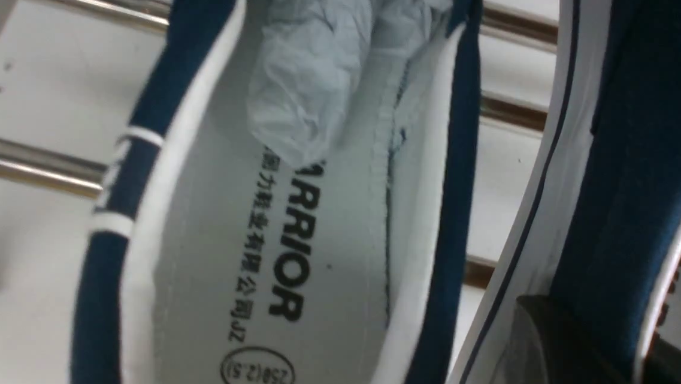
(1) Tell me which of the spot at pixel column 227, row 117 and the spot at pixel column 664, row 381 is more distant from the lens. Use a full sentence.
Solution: Comparing the spot at pixel column 664, row 381 and the spot at pixel column 227, row 117, the more distant object is the spot at pixel column 227, row 117.
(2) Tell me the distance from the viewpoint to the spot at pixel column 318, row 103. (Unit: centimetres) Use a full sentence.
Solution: The z-distance from the camera to the spot at pixel column 318, row 103 is 13.5 centimeters.
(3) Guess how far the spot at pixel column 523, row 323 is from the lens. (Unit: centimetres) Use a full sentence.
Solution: The distance between the lens and the spot at pixel column 523, row 323 is 11.0 centimeters.
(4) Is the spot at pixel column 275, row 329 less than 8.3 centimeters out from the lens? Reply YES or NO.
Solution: NO.
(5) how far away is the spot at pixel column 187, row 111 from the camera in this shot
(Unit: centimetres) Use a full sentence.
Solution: Looking through the camera, the spot at pixel column 187, row 111 is about 9.7 centimeters away.
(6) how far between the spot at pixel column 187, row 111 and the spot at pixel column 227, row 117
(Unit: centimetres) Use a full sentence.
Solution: As the crow flies, the spot at pixel column 187, row 111 to the spot at pixel column 227, row 117 is 4.6 centimeters.
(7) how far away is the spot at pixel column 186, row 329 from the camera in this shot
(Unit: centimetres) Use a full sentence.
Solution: In this image, the depth of the spot at pixel column 186, row 329 is roughly 12.4 centimeters.
